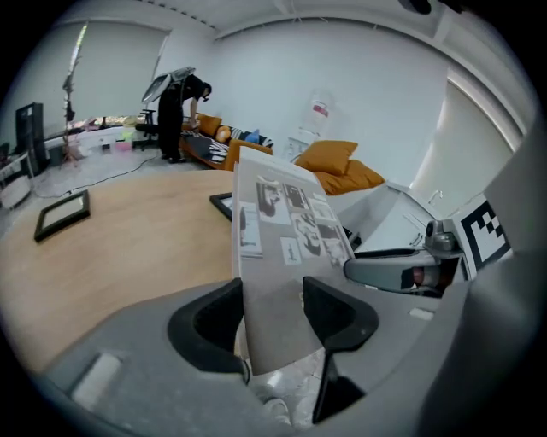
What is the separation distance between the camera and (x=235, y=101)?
1.681 meters

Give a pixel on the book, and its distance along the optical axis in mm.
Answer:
(286,230), 120 mm

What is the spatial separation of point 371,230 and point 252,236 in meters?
1.030

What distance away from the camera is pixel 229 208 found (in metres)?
0.322

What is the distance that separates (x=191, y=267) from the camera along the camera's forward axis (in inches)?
6.65

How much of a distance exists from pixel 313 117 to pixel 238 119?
4.327 ft

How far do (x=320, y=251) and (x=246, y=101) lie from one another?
241.4 centimetres

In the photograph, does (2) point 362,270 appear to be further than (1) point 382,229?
No

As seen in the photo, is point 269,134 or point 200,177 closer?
point 200,177

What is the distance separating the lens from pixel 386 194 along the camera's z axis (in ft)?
2.341

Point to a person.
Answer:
(178, 109)

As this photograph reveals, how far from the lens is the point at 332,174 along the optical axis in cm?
79.1

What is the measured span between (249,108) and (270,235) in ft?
7.514

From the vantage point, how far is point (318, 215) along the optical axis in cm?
14.7

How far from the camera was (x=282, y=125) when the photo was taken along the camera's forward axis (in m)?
1.465

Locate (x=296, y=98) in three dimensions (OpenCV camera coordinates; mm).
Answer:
(281, -1487, 1248)

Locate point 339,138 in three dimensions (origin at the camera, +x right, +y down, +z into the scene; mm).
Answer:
(667, -804, 1098)

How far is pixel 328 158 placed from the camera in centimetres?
82.8
